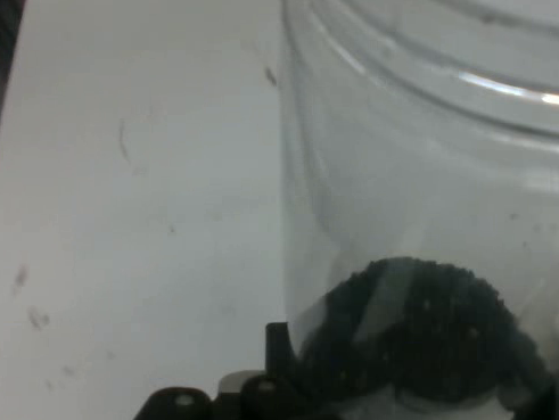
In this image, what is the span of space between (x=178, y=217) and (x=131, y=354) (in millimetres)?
95

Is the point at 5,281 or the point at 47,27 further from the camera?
the point at 47,27

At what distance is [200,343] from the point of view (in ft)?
1.273

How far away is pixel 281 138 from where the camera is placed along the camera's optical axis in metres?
0.461

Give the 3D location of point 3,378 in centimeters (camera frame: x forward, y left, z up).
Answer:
(40.5, 16.2, -9.9)

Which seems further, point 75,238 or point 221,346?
point 75,238

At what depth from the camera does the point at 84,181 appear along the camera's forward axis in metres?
0.481

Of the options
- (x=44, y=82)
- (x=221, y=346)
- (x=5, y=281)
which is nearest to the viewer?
(x=221, y=346)

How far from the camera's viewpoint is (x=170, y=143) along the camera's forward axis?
483mm

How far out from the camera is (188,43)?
0.539 metres

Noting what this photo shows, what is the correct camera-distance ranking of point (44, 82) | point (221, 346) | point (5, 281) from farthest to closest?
point (44, 82)
point (5, 281)
point (221, 346)

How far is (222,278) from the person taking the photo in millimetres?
410

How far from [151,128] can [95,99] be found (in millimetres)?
63

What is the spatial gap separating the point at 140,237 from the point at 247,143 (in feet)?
0.313

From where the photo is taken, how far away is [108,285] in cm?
42.6

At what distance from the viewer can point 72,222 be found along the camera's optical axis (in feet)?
1.518

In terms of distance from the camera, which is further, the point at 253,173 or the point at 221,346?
the point at 253,173

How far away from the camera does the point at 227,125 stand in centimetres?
48.0

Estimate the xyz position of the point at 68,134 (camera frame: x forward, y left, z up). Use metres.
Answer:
(0.512, 0.155, 0.055)

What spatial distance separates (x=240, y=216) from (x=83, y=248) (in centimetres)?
10.6

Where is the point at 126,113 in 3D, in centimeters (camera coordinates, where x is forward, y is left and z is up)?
(51.1, 11.2, 7.1)

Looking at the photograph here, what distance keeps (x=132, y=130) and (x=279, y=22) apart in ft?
0.454

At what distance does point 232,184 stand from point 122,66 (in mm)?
161
